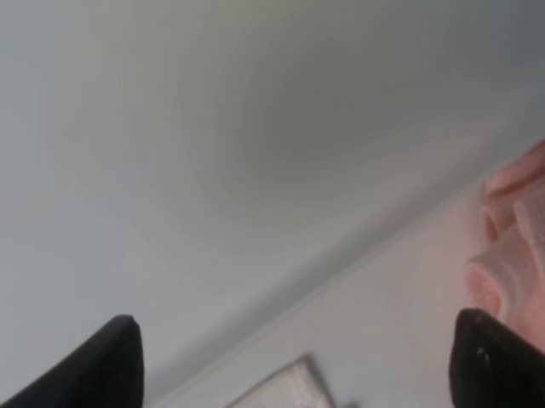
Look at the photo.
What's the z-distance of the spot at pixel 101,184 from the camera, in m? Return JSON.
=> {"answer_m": 0.164}
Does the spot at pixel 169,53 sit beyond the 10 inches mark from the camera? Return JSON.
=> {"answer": false}
